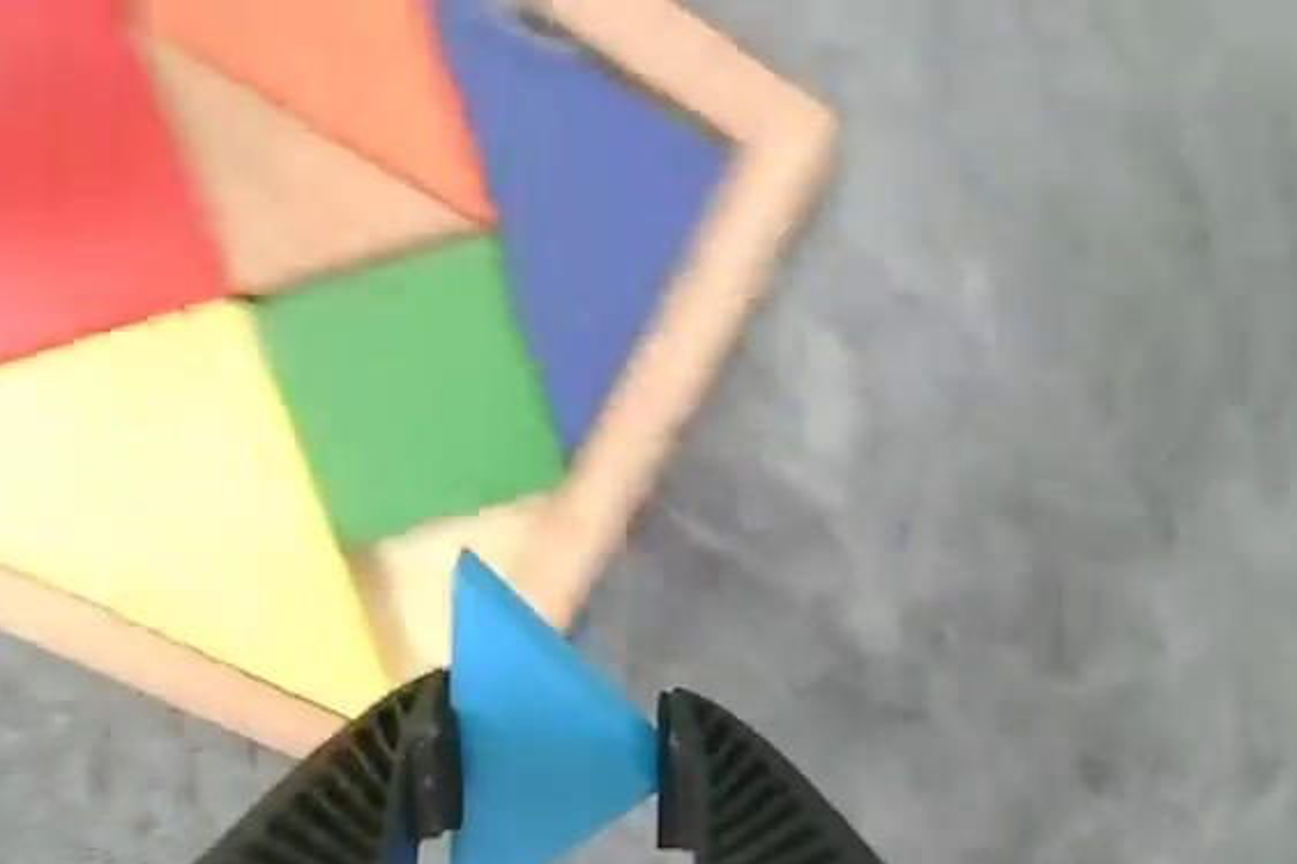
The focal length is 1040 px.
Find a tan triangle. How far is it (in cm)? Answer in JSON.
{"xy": [300, 206], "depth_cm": 14.9}
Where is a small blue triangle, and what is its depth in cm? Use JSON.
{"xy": [556, 749], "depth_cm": 12.3}
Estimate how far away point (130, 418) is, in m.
0.154
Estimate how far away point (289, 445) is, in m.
0.157
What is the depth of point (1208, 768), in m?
0.197
